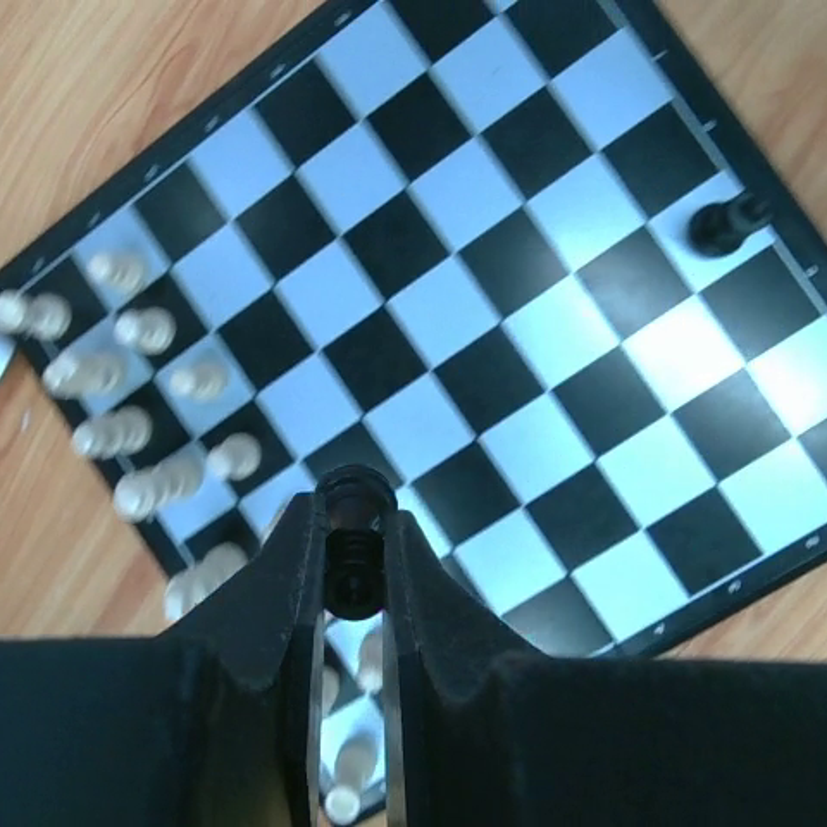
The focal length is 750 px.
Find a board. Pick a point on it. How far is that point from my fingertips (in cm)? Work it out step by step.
Where the fingertips would meet: at (357, 513), depth ≈ 14.9 cm
Board: at (650, 422), depth ≈ 27.6 cm
Forward = object depth - fingertip depth = 27.6 - 14.9 = 12.7 cm
Right of the fingertips ≈ 10.8 cm
Down from the fingertips ≈ -1.8 cm
Straight-line distance = √(forward² + right² + down²) = √(12.7² + 10.8² + (-1.8)²) = 16.8 cm
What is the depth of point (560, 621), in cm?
28.9
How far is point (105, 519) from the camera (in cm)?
33.6
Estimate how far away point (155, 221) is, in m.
0.304
